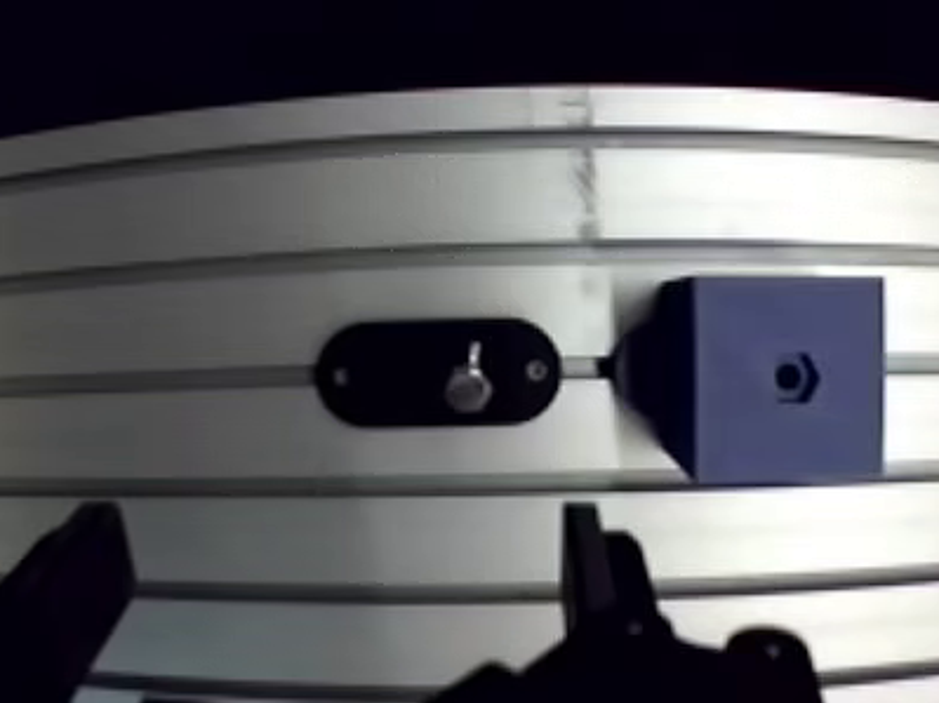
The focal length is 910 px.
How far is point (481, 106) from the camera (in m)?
0.375
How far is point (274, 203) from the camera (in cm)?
38.2
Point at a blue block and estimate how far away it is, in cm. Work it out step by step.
Location: (749, 367)
Opposite edges: (747, 278), (747, 483)
Size in the image = 483 - 278 = 205 px
Physical size ~ 7.4 cm
Distance = focal length * physical size / size in the image = 910 * 7.4 / 205 = 32.8 cm
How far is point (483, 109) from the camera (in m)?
0.375
